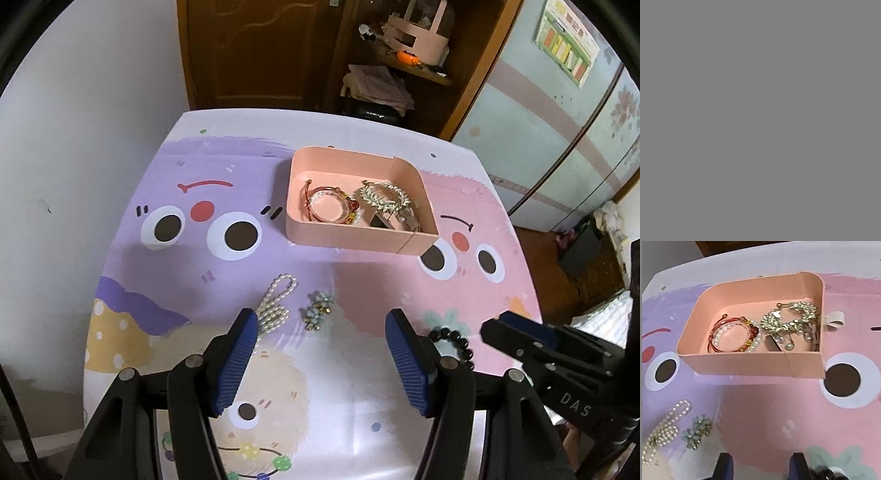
Q1. Pixel [847, 389] to pixel [831, 360], how far in cm?
A1. 4

Q2. Please tell me the depth of pixel [831, 360] as seen from the camera. Measure in cm.
A2. 27

Q3. Which is the closer of the two, pixel [676, 255] or pixel [816, 365]?
A3. pixel [816, 365]

Q4. how far away is pixel [707, 364] from the camera in this shot
Measure in cm.
A4. 28

